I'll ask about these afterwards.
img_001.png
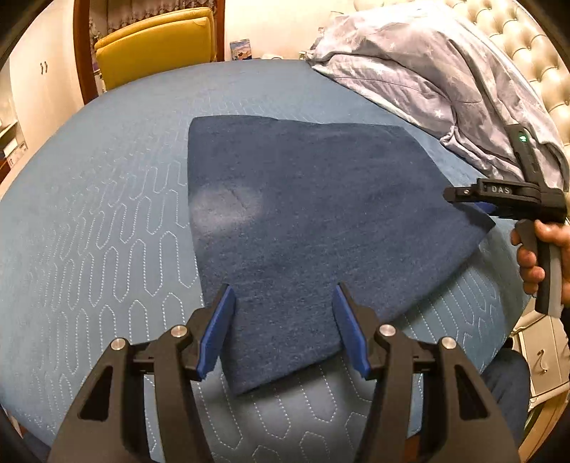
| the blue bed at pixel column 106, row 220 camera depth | 200 millimetres |
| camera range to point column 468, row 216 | 195 millimetres |
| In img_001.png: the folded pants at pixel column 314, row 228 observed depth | 175 millimetres |
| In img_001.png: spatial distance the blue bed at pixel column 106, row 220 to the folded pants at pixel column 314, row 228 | 239 millimetres |
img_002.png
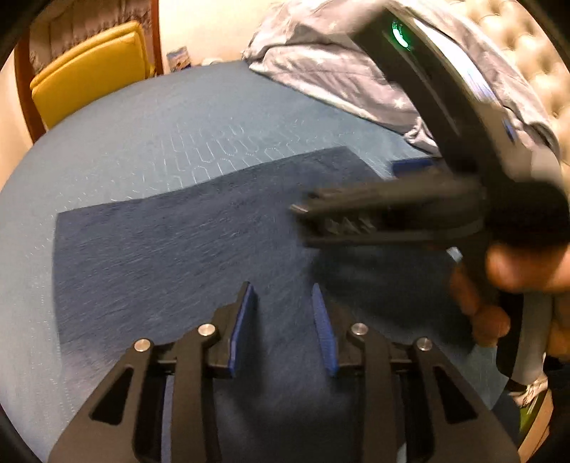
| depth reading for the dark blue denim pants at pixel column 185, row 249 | 145 millimetres |
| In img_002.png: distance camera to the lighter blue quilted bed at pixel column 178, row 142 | 323 millimetres |
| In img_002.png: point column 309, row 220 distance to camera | 99 millimetres |
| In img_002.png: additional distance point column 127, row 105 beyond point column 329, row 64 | 112 millimetres |
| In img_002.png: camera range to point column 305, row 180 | 185 millimetres |
